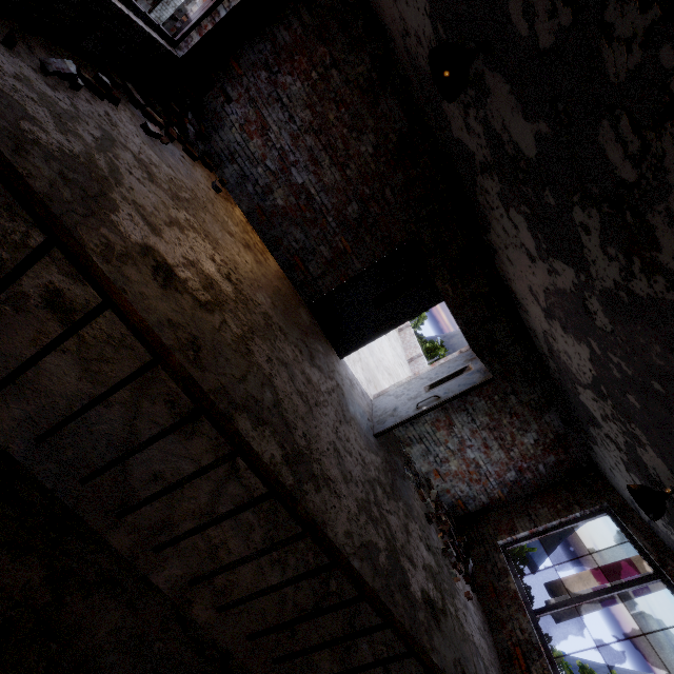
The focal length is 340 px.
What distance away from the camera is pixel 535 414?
674 centimetres

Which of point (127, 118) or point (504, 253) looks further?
point (504, 253)

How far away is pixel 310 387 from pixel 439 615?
3.37m

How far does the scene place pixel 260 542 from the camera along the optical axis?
2342 millimetres

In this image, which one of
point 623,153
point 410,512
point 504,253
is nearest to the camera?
point 623,153

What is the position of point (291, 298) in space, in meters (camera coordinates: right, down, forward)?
(-0.78, -0.65, 5.71)

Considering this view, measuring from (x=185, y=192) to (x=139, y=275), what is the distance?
207 cm

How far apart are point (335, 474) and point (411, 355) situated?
1305 cm

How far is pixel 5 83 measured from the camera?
2.47 meters

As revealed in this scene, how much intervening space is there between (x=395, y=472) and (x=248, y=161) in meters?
5.76

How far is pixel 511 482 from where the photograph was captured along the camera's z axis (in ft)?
24.1

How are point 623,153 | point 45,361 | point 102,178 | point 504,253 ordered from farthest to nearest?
point 504,253 > point 102,178 > point 623,153 > point 45,361

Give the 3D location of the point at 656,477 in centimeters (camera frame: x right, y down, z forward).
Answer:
(410, 180, 432)

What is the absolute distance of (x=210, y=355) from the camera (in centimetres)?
294

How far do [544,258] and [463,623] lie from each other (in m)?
5.24

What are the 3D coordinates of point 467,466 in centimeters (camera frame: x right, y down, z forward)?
(281, 279, 728)

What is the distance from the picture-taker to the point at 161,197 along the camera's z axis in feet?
11.9

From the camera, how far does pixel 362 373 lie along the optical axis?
739 centimetres

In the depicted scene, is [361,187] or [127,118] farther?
[361,187]

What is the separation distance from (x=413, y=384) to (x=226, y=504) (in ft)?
15.5

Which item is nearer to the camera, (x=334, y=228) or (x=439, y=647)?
(x=439, y=647)

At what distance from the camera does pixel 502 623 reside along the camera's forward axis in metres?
5.85

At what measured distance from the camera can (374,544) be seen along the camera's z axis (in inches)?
149
